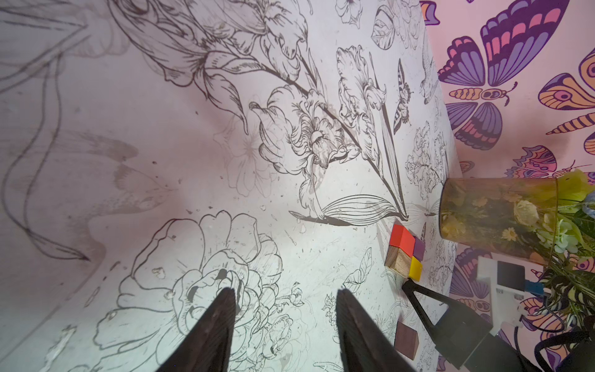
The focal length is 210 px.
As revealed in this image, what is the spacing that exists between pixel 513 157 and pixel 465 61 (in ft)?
1.135

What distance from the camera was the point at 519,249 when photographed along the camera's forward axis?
0.410 m

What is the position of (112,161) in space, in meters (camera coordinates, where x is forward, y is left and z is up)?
(0.095, 0.080, 0.009)

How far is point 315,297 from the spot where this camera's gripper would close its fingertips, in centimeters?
12.0

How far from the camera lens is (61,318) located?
3.44 inches

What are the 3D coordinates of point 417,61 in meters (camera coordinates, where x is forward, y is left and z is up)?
(0.338, -0.211, 0.184)

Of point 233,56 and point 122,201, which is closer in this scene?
point 122,201

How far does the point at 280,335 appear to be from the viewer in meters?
0.172

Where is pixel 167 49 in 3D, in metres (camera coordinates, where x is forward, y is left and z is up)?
(0.107, 0.061, 0.064)

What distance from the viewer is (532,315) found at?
1.765 ft

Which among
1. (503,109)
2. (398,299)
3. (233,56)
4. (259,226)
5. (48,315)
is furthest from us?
(503,109)

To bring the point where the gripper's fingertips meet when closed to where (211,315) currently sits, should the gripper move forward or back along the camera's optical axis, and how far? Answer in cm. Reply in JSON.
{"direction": "back", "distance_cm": 1.9}

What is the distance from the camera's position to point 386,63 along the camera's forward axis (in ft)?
0.877

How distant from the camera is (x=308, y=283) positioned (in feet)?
0.630

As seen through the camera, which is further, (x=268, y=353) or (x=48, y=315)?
(x=268, y=353)

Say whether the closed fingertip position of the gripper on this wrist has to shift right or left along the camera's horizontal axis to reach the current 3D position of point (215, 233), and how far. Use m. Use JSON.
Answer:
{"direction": "left", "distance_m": 0.045}

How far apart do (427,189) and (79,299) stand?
0.494m

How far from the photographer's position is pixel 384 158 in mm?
281

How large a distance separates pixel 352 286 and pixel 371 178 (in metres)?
0.123

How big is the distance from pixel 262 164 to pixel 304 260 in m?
0.092

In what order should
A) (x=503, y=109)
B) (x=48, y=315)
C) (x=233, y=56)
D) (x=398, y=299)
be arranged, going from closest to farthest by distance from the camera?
(x=48, y=315) → (x=233, y=56) → (x=398, y=299) → (x=503, y=109)

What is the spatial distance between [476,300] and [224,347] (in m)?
0.836

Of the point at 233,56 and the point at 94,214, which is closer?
the point at 94,214

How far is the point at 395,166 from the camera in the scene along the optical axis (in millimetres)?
306

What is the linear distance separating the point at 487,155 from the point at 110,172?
0.814 metres

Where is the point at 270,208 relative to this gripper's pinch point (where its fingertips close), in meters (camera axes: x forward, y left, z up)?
(0.062, 0.013, 0.032)

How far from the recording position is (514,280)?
27.3cm
